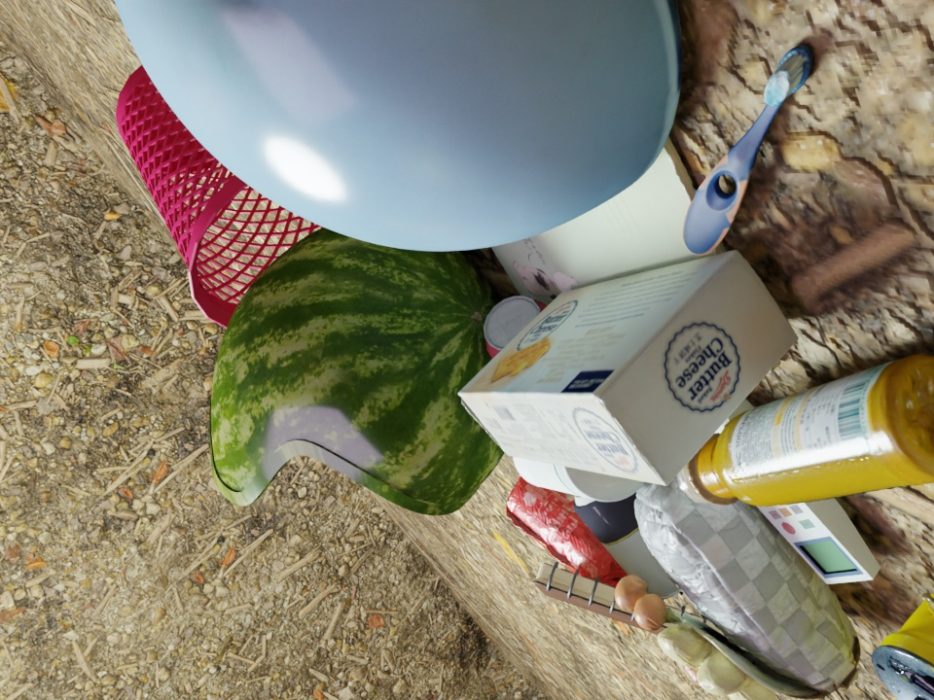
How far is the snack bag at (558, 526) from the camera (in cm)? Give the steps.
Opposite edges: (512, 488), (621, 578)
Physical size ~ 14.3 cm
Size in the image = sqrt((621 - 512)**2 + (578 - 488)**2) = 141 px
Focal length ~ 890 px
Depth = focal length * physical size / size in the image = 890 * 14.3 / 141 = 90.3 cm
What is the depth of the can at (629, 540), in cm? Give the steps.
Opposite edges: (582, 497), (666, 597)
Physical size ~ 11.2 cm
Size in the image = sqrt((666 - 582)**2 + (597 - 497)**2) = 131 px
Depth = focal length * physical size / size in the image = 890 * 11.2 / 131 = 76.1 cm
